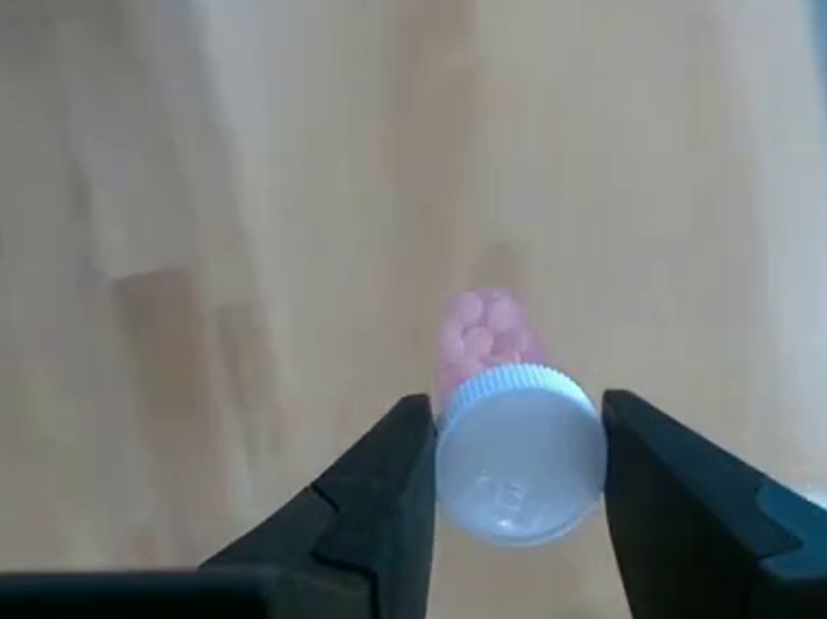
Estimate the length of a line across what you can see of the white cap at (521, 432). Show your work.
Physical span ≈ 2.7 cm
Opposite edges: (521, 365), (521, 545)
Span in pixels = 545 − 365 = 180 px
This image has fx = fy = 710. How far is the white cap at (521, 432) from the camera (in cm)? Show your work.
Depth = focal length × physical span ÷ span in pixels = 710 × 2.7 ÷ 180 = 10.7 cm
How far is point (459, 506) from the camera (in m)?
0.102
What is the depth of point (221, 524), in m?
0.339
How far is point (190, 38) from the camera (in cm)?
33.1
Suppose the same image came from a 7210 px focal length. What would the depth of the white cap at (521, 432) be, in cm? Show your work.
Depth = focal length × physical span ÷ span in pixels = 7210 × 2.7 ÷ 180 = 108.2 cm
